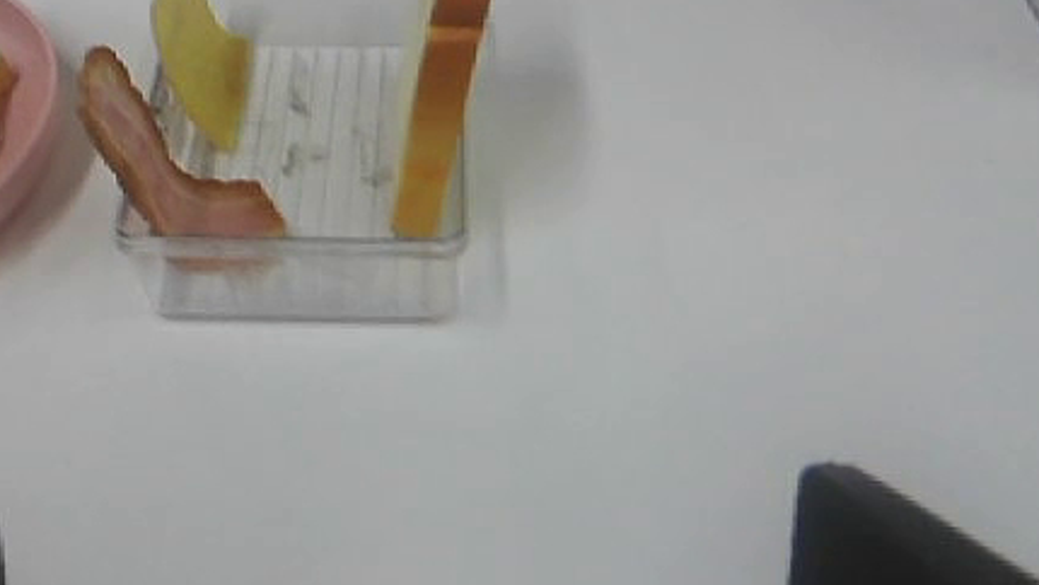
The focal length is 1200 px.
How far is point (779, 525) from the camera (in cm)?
41.0
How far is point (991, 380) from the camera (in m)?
0.45
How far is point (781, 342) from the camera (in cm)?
46.2
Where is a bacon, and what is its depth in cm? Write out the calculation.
Location: (182, 204)
Endpoints: (80, 92), (238, 235)
Size in the image = √((238 − 80)² + (235 − 92)²) = 213 px
Physical size ≈ 8.2 cm
Distance from the camera = focal length × physical size / size in the image = 1200 × 8.2 / 213 = 46.2 cm
